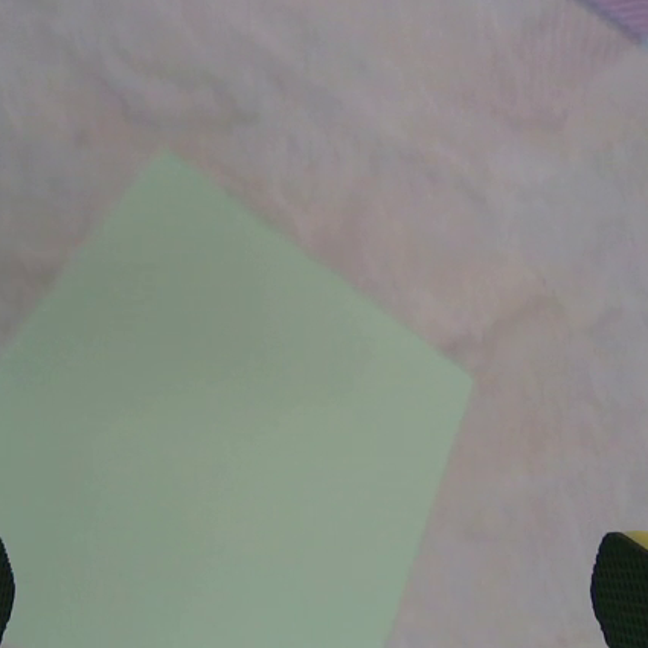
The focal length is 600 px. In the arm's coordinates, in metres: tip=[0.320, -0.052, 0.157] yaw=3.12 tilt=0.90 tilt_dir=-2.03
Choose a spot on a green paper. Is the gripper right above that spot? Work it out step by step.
Green paper: at (200, 450)
Spot straight below the gripper: (110, 553)
Error right in the image ≈ 0.031 m
Error up in the image ≈ 0.039 m
Image right, in the arm's axes = (cos(yaw), sin(yaw)) = (cos(3.12), sin(3.12)) = (-1.000, 0.022)
Image up, in the arm's axes = (-sin(yaw), cos(yaw)) = (-0.022, -1.000)
Move = error right · image right + error up · image up = 0.031 · (-1.000, 0.022) + 0.039 · (-0.022, -1.000) = (-0.032, -0.038) m
Target = tip + move = (0.320, -0.052) + (-0.032, -0.038) = (0.288, -0.090) m
Distance to move = √((-0.032)² + (-0.038)²) = 0.050 m
Lined up (within 0.02 m)? 0.050 ≥ 0.02, so no
